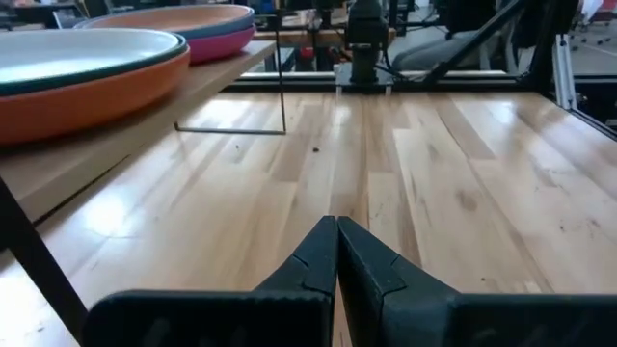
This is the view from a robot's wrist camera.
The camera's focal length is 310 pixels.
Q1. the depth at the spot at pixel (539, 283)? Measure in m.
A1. 0.251 m

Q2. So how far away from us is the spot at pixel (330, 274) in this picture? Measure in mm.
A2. 65 mm

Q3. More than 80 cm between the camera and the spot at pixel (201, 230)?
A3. no

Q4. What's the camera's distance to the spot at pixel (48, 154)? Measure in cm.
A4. 15.4 cm

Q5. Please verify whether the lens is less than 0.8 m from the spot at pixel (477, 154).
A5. yes

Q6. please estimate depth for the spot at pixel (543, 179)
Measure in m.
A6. 0.375 m

